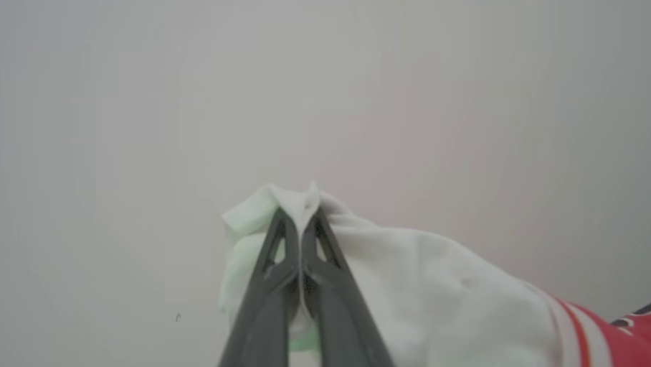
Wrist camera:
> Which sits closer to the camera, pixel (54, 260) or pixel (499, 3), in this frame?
Pixel (54, 260)
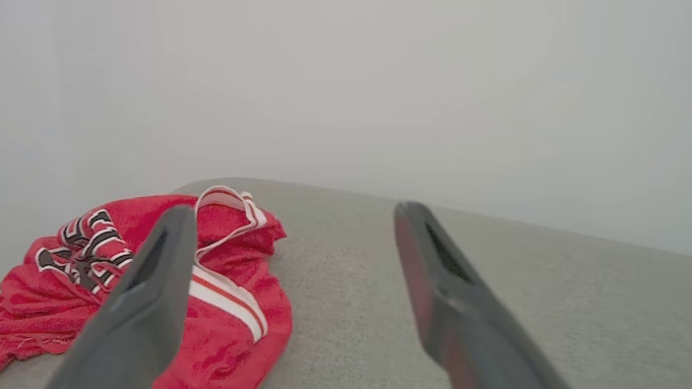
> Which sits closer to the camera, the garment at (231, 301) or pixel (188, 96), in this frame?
The garment at (231, 301)
